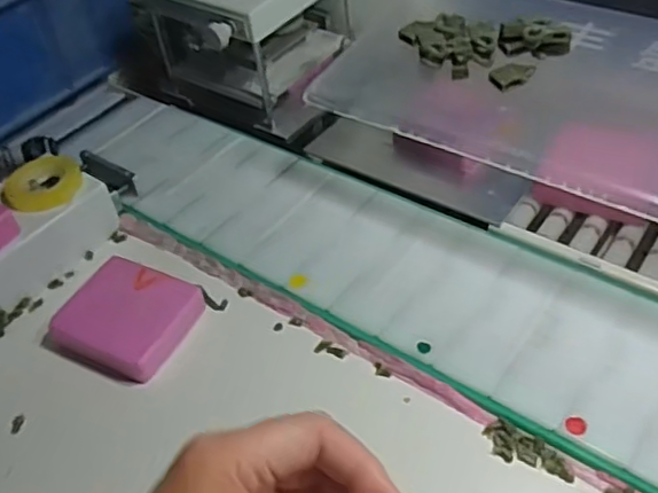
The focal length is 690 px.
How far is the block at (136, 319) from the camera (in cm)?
44.6
